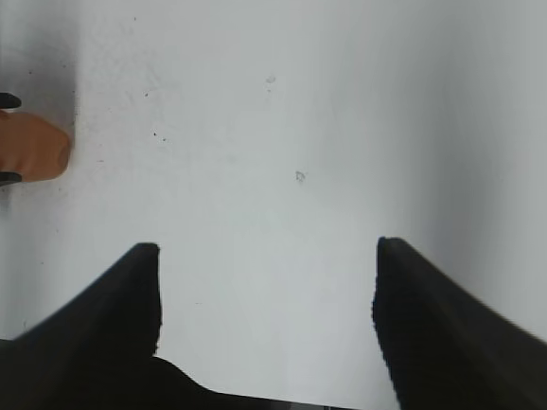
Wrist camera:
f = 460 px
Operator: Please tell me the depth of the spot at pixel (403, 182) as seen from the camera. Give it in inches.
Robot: 14.6 inches
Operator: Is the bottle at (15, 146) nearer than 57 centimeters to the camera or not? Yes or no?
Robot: yes
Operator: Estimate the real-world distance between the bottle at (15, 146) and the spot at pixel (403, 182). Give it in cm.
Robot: 30.3 centimeters
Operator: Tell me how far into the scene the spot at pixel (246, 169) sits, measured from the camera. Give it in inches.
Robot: 15.5 inches
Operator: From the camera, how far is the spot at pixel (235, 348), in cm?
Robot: 40.1 centimeters
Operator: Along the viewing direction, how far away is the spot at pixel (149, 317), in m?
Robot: 0.111 meters
